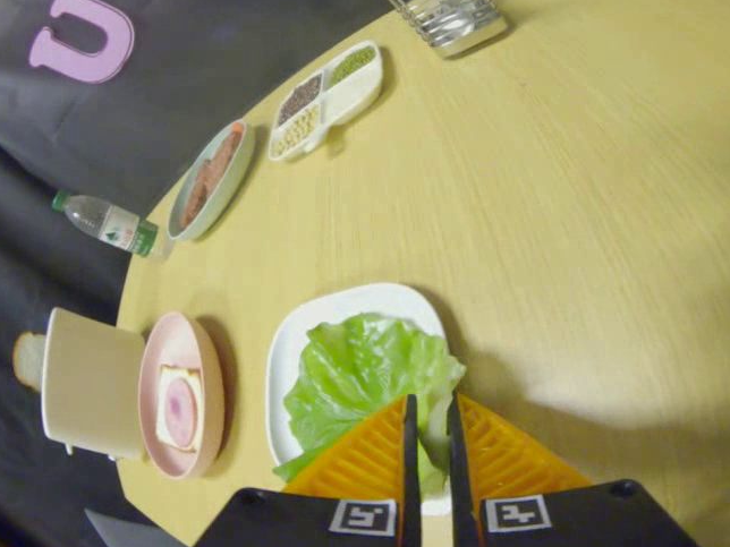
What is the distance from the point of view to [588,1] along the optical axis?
0.198m

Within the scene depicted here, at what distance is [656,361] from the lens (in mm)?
106

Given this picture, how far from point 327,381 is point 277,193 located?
0.258m

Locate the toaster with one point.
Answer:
(90, 382)

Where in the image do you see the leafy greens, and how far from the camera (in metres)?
(362, 376), 0.188 metres

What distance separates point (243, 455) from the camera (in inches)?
10.49

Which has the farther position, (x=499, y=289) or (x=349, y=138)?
(x=349, y=138)

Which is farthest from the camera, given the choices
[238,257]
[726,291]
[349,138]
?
[238,257]

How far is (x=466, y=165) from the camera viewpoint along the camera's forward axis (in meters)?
0.222

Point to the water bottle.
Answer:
(107, 222)

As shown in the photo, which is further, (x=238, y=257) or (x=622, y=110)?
(x=238, y=257)

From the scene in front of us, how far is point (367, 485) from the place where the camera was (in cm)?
8.5

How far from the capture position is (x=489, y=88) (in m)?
0.235

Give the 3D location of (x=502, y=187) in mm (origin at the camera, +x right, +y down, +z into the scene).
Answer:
(77, -57, 196)

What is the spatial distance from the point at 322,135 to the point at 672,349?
325mm

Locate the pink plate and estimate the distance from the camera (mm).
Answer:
[209,365], 289 mm

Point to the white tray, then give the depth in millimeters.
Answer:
(290, 342), 253 millimeters

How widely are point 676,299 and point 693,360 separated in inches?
1.19

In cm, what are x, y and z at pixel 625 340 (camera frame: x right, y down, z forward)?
(10.1, 3.3, 11.9)

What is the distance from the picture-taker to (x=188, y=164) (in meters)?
0.822

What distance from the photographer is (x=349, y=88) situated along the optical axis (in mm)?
346

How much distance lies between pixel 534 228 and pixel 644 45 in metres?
0.185

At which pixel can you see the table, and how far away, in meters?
[662, 206], 0.125 meters
